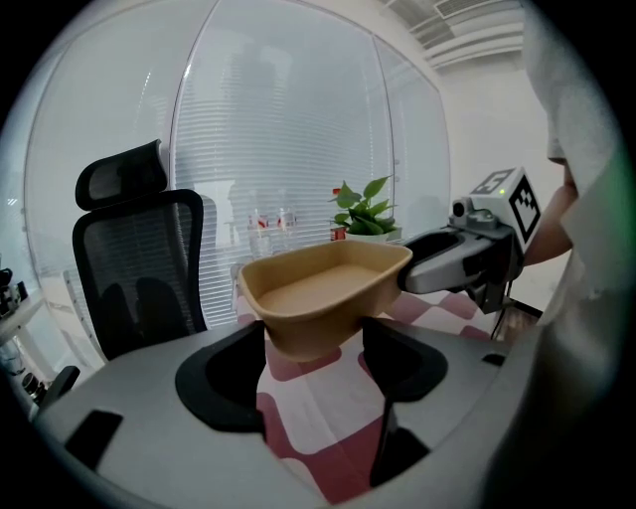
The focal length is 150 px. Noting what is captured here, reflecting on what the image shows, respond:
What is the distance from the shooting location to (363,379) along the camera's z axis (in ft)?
0.412

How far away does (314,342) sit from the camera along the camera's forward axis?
0.083m

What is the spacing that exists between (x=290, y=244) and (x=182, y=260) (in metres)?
0.321

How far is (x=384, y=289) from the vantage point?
10.2 cm

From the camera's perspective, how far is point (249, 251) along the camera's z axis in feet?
1.817

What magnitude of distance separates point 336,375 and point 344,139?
82.6cm

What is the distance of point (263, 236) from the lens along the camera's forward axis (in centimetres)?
44.6

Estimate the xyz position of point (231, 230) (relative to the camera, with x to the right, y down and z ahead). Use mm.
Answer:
(-317, -83, 508)

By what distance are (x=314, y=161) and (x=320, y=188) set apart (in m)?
0.118

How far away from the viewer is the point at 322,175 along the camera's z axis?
1.995 ft

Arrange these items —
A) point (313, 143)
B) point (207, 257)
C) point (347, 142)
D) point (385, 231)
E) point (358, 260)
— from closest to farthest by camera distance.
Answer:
point (358, 260)
point (385, 231)
point (207, 257)
point (313, 143)
point (347, 142)

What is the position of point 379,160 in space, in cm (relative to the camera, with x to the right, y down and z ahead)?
(34.8, -51.5, 72.5)

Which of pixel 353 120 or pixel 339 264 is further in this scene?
pixel 353 120

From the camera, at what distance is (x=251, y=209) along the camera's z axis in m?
0.416

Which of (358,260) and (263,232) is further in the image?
(263,232)

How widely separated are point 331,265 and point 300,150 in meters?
0.578

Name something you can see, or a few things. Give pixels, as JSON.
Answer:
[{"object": "container", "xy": [323, 292]}]

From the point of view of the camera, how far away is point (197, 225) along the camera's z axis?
1.108 feet
